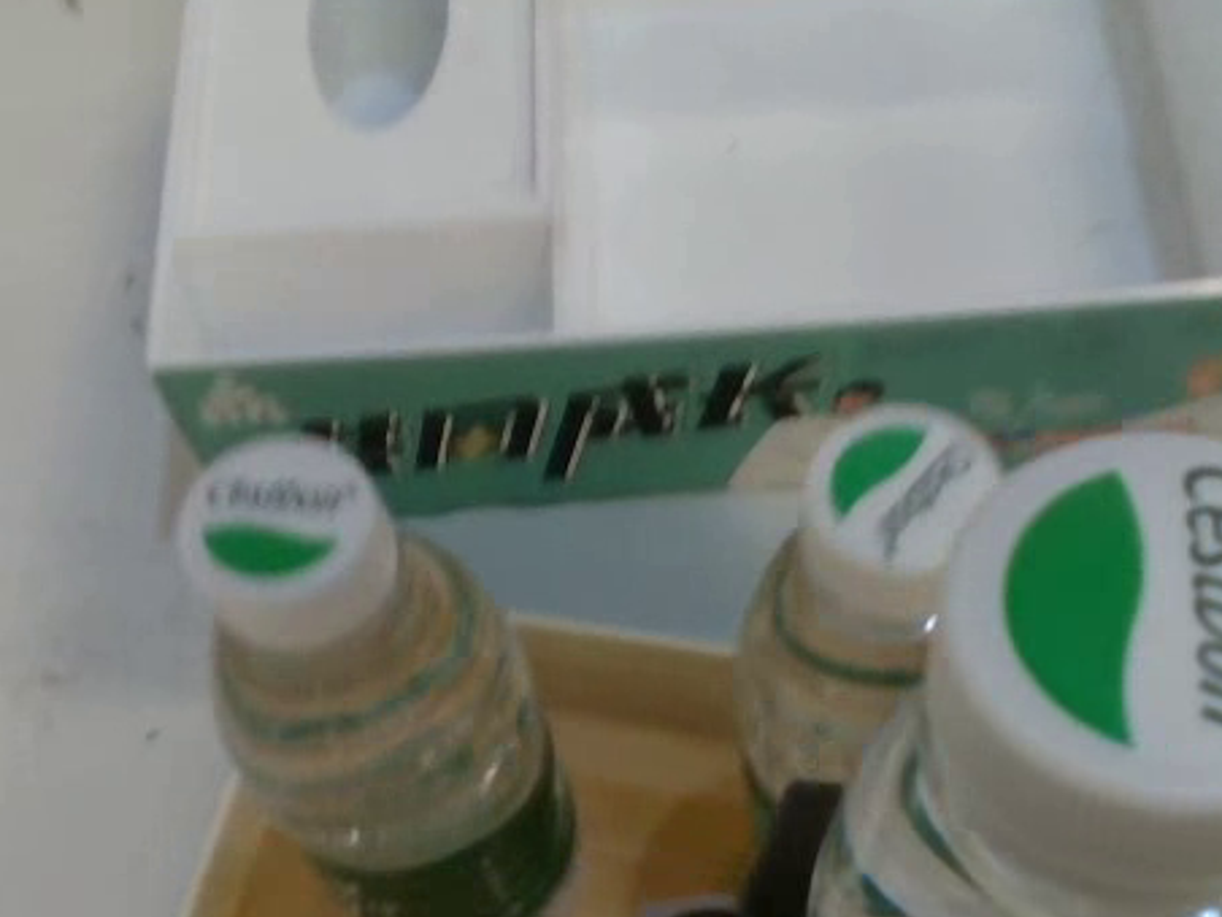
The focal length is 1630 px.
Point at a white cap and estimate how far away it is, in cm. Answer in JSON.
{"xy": [285, 531], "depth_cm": 26.2}
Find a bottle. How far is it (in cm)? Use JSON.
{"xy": [382, 720], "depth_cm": 29.5}
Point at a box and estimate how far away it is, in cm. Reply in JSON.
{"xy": [555, 212], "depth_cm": 43.7}
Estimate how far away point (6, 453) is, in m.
0.497
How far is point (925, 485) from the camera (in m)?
0.259
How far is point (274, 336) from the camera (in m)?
0.463
